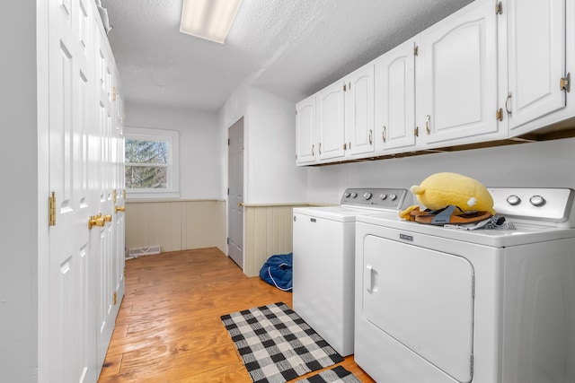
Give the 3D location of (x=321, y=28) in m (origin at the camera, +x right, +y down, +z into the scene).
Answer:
(0.24, -1.19, 1.90)

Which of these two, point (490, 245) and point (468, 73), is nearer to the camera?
point (490, 245)

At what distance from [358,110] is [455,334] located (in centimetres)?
161

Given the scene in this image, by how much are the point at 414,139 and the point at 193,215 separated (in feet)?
12.2

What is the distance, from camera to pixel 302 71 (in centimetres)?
255

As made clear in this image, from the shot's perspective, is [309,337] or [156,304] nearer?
[309,337]

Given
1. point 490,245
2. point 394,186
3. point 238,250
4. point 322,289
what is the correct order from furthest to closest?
1. point 238,250
2. point 394,186
3. point 322,289
4. point 490,245

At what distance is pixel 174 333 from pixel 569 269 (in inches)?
88.6

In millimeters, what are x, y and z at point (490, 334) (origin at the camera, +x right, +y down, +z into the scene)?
(725, 509, 931)

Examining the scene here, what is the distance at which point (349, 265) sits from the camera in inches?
64.6

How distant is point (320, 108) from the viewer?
2557mm

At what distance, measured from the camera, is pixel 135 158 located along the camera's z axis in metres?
4.09

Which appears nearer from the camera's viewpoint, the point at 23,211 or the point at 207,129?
the point at 23,211

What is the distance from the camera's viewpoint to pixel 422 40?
1574 millimetres

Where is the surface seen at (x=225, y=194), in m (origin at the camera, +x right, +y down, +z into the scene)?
(-0.98, 0.04, 4.09)

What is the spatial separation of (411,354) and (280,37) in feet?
7.42

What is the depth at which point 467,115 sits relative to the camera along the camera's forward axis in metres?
1.37

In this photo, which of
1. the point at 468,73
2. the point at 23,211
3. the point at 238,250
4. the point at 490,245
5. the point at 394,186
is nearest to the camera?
the point at 23,211

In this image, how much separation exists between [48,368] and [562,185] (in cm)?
211

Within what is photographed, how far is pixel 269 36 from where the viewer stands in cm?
209

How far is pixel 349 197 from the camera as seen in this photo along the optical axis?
2371mm

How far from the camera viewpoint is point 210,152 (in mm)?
4531

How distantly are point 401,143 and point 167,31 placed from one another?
199cm
